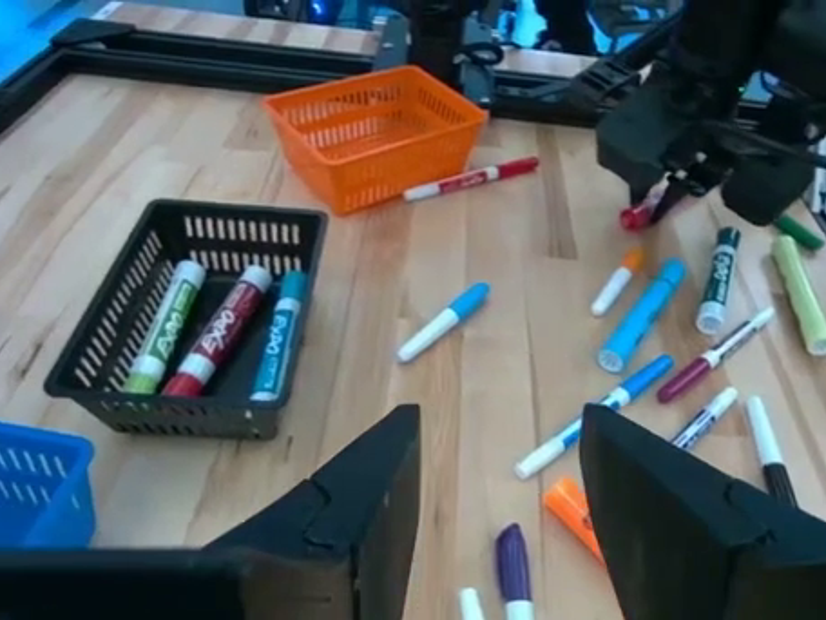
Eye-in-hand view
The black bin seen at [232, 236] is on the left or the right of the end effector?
Left.
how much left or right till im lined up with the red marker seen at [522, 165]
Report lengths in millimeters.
51 millimeters to the right.
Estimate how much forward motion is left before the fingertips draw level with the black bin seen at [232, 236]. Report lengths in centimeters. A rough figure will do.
28 centimeters.
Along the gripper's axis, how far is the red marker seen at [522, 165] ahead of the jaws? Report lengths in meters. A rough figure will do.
0.45 meters.
